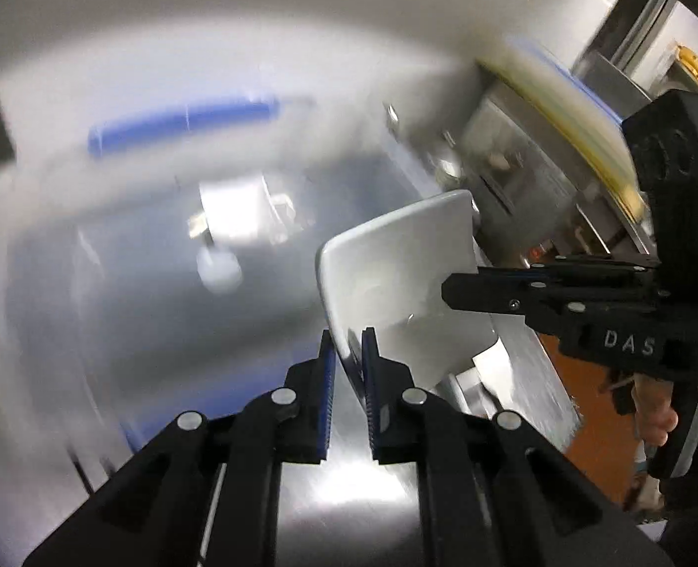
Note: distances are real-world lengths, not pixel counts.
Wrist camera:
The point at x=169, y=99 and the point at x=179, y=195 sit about 13.6cm from each other.
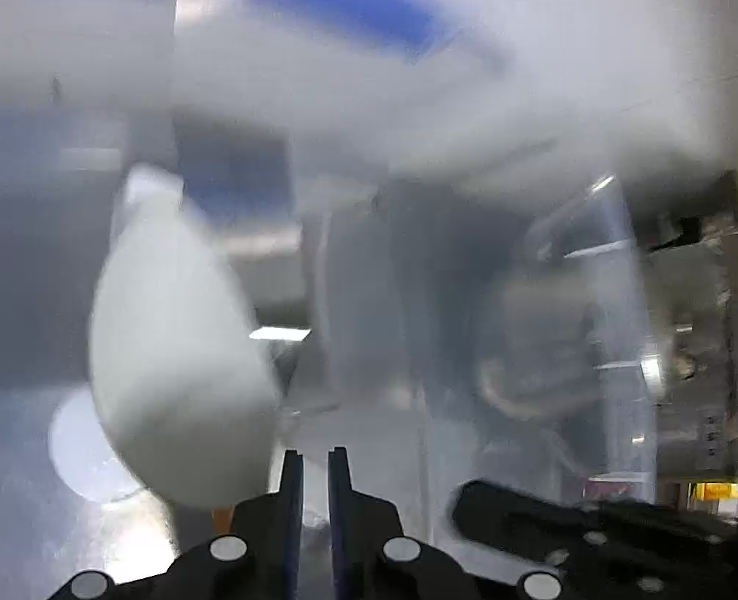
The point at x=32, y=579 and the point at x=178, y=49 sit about 22.3cm from each other.
